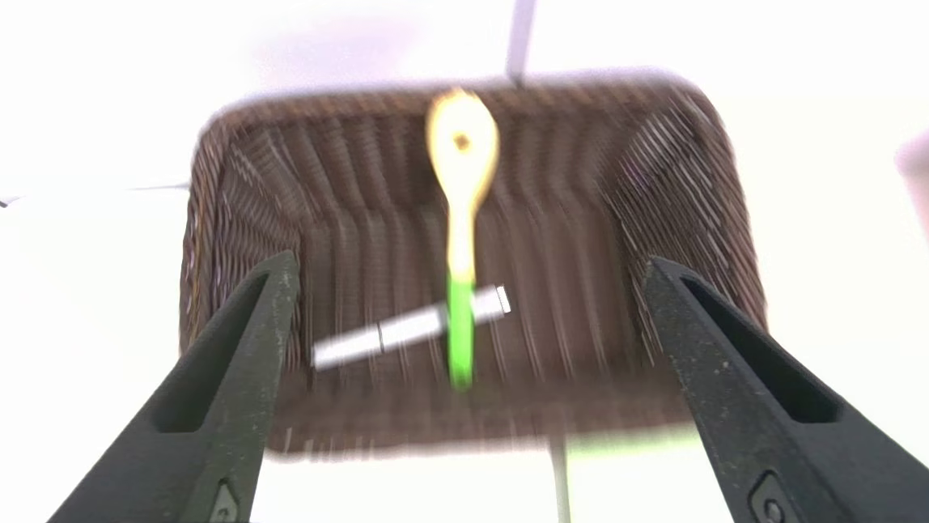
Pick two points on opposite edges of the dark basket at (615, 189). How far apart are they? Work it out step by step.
Physical size ≈ 30.3 cm
Edge pixels: (181, 284), (752, 243)
Apparent size = √((752 − 181)² + (284 − 243)²) = 572 px
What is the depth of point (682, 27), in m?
0.280
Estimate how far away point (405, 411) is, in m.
0.283
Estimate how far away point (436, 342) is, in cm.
36.0
